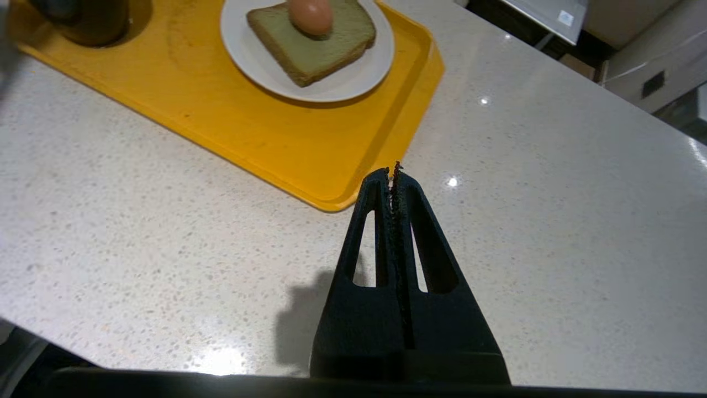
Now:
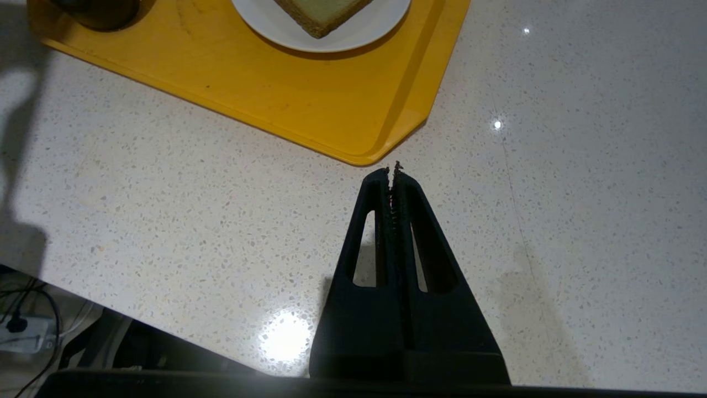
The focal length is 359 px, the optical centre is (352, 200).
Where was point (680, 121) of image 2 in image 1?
[607, 204]
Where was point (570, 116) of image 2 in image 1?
[519, 188]
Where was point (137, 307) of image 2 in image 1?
[71, 335]
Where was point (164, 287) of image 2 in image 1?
[106, 316]
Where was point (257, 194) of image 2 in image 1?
[222, 227]
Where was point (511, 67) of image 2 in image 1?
[472, 138]
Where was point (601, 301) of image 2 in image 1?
[537, 362]
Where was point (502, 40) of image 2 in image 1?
[466, 113]
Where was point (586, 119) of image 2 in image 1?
[532, 193]
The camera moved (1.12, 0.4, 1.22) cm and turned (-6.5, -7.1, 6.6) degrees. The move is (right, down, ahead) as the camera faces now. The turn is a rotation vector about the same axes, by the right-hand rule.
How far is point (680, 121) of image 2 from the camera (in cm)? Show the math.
In image 1: (607, 204)
Lens distortion: small
Without the rotation = (607, 204) rotated by (6.5, 7.1, -6.6) degrees = (680, 126)
Parallax in y = 126 - 121 = 5 px, too small to triangulate
Depth by eye ≈ 38.9 cm
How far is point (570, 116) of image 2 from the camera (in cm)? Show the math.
In image 1: (519, 188)
Lens distortion: small
Without the rotation = (519, 188) rotated by (6.5, 7.1, -6.6) degrees = (574, 121)
Parallax in y = 121 - 116 = 5 px, too small to triangulate
Depth by eye ≈ 38.1 cm
